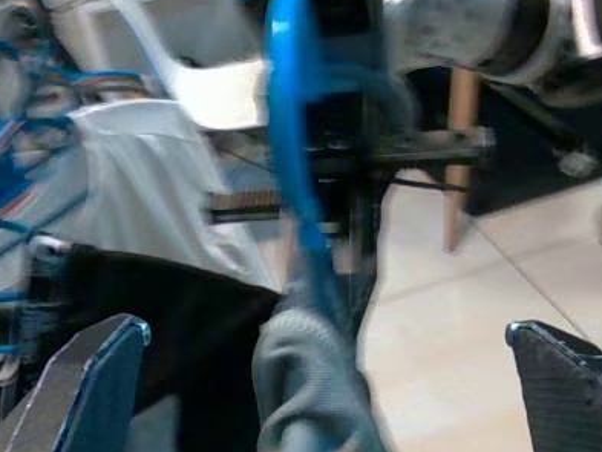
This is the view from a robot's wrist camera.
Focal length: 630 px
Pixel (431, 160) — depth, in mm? 244 mm
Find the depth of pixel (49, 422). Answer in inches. 3 in
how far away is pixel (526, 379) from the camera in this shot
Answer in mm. 108 mm
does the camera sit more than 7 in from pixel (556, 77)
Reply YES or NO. YES
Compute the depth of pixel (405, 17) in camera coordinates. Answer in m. 0.35 m
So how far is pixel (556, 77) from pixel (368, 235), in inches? 9 in
